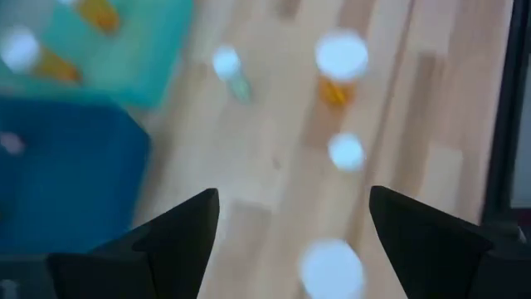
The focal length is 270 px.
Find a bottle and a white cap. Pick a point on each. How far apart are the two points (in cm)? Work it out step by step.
Bottle: pixel (226, 59), depth ≈ 27.2 cm
White cap: pixel (342, 54), depth ≈ 24.7 cm
Gap across the image ≈ 11.1 cm
Depth gap = 27.2 - 24.7 = 2.5 cm
Straight-line distance = √(gap across the image² + depth gap²) = √(11.1² + 2.5²) = 11.4 cm
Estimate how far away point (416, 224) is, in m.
0.08
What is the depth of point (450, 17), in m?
0.31
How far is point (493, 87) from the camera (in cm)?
28.4
